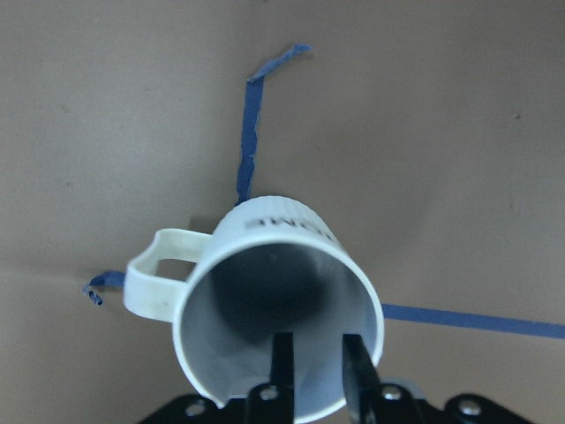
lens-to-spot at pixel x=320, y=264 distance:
24.2 centimeters
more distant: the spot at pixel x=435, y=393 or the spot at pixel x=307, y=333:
The spot at pixel x=435, y=393
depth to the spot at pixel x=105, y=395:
28.2 centimeters
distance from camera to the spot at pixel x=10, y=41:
22.5 centimeters
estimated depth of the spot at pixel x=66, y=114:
23.4 centimeters
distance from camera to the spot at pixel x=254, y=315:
24.0 centimeters
